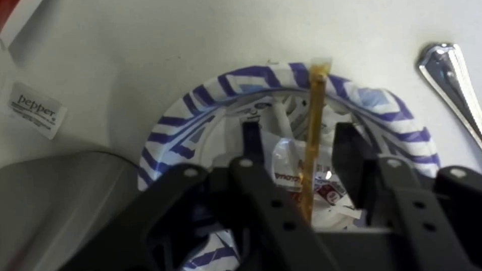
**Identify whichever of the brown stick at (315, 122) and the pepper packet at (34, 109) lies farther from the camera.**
The pepper packet

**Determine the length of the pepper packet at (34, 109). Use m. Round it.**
~0.04 meters

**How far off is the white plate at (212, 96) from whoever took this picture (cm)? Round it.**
~16 centimeters

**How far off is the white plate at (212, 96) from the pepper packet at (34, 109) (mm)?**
~120 millimeters

